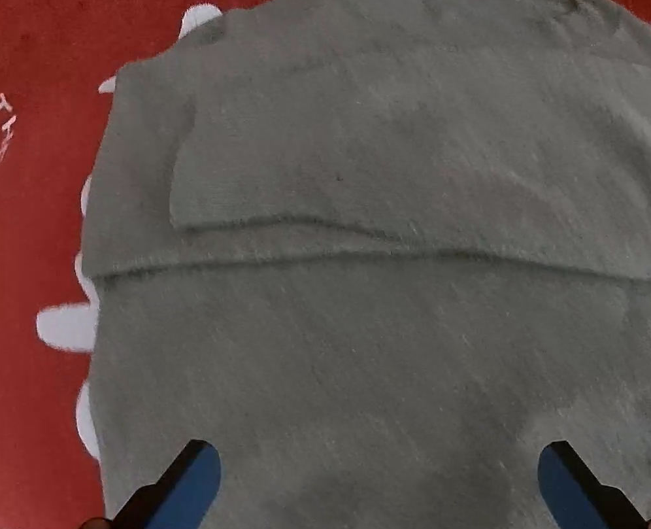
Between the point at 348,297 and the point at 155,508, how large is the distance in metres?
0.116

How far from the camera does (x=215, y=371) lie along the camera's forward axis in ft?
0.564

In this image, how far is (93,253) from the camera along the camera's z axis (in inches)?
7.86

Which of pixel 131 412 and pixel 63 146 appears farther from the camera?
pixel 63 146

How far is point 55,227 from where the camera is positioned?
24.7cm

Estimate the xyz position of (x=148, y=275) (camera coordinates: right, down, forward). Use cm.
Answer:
(-9.2, 0.3, 19.5)

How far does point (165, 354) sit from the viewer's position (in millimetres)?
180

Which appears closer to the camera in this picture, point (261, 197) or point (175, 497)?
point (175, 497)

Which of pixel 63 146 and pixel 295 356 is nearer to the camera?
pixel 295 356

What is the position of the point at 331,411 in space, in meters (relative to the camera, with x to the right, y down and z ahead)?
(0.002, 0.059, 0.155)

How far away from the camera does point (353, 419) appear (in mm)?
151

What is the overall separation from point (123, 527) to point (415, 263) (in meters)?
0.142

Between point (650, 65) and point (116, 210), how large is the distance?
1.142 ft

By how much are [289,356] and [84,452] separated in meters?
0.159

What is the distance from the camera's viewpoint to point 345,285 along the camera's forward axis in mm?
171

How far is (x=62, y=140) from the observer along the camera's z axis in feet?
0.912

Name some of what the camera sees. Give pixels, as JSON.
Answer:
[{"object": "big red cloth", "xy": [16, 48]}]

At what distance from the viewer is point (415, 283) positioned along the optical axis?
163 mm
